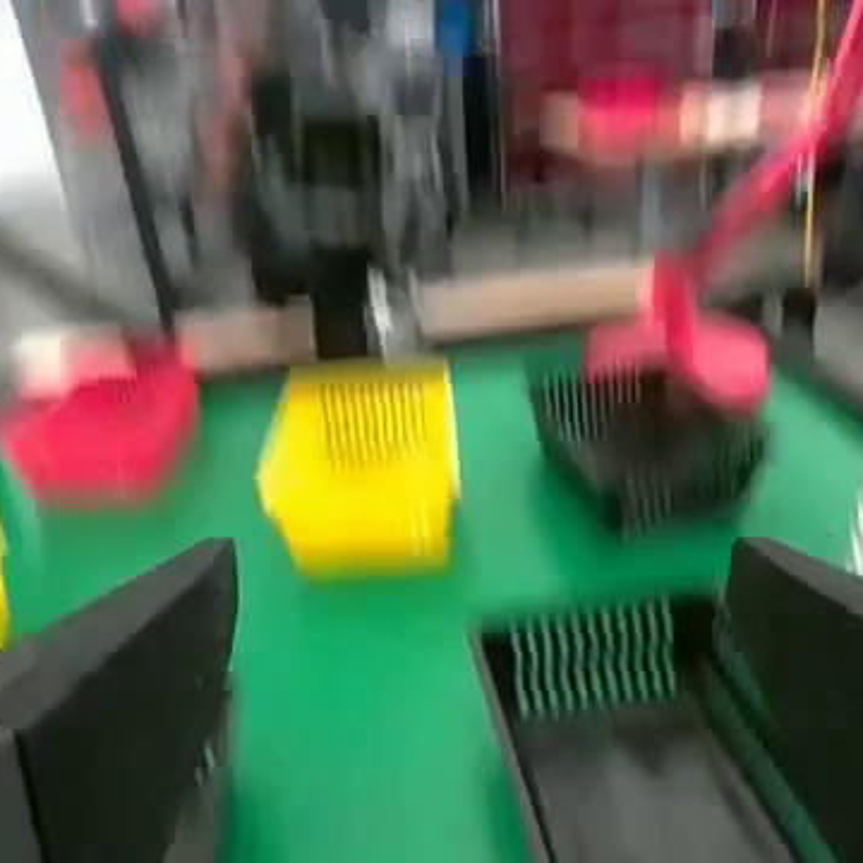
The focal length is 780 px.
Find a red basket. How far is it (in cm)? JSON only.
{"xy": [94, 442], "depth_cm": 55.6}
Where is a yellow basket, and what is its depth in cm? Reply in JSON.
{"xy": [360, 459], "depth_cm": 55.5}
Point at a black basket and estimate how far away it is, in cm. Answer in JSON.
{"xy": [648, 432], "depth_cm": 55.3}
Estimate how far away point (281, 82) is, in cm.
51.4
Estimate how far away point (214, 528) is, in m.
0.50
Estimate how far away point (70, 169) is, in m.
2.38
